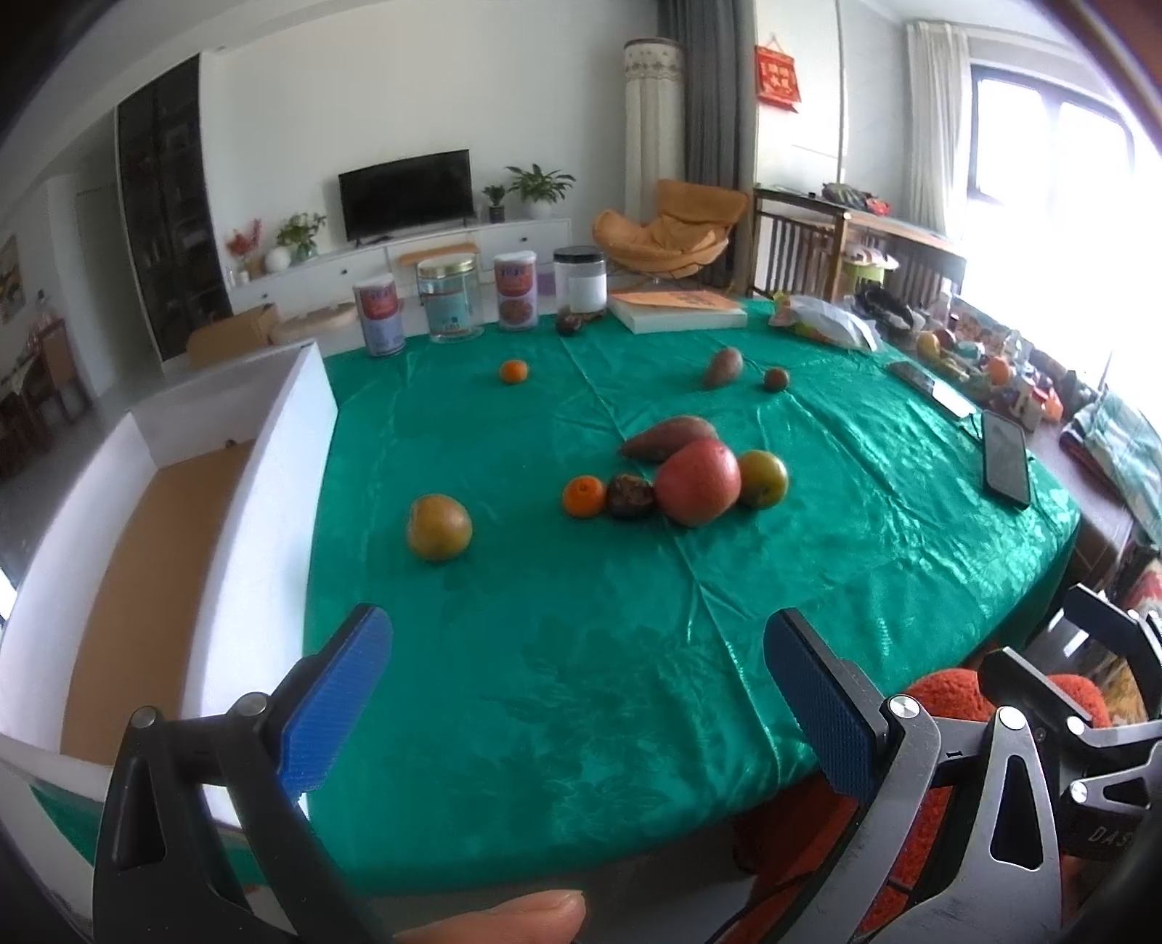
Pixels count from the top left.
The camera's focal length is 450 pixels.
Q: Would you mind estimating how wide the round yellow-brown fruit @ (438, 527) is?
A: Around 0.047 metres
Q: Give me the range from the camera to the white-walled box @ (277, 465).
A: Around 0.276 metres
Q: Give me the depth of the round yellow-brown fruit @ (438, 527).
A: Around 0.290 metres
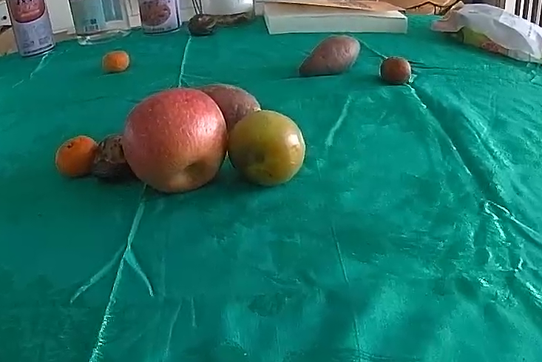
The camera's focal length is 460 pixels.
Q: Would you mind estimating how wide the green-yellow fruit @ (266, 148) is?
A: Around 0.047 metres
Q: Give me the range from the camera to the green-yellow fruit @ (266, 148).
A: Around 0.273 metres
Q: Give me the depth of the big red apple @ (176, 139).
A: Around 0.266 metres
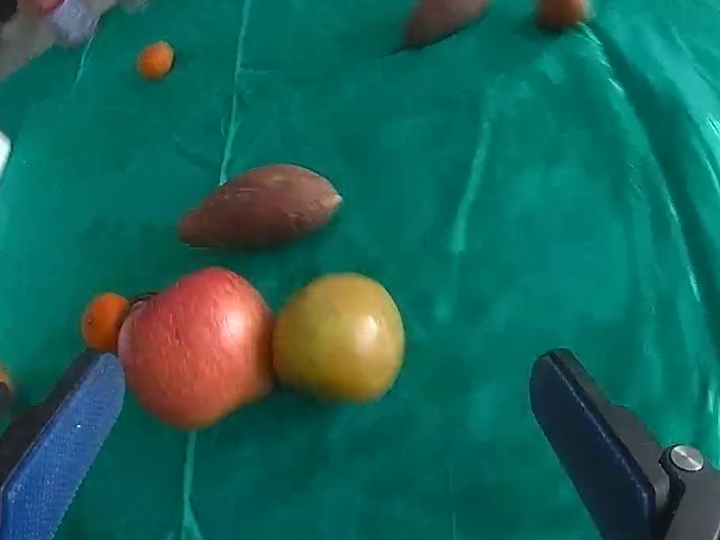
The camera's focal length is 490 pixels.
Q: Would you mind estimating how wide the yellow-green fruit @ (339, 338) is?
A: Around 0.050 metres
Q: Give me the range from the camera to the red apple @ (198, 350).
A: Around 0.172 metres
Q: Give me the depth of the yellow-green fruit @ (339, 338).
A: Around 0.168 metres
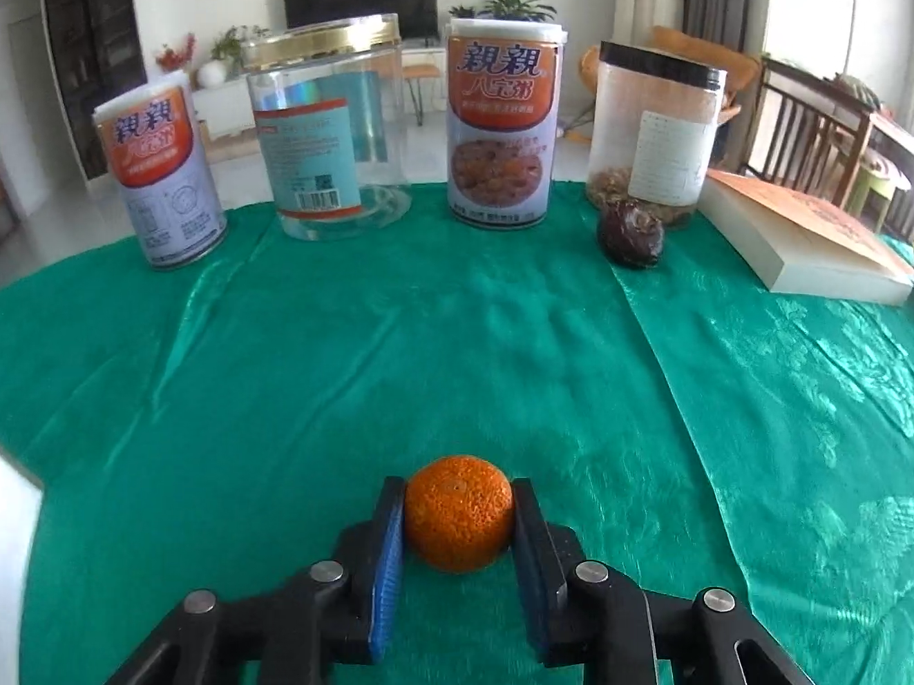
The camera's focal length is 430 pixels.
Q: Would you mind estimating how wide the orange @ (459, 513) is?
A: Around 0.028 metres
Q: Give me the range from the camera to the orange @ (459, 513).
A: Around 0.101 metres
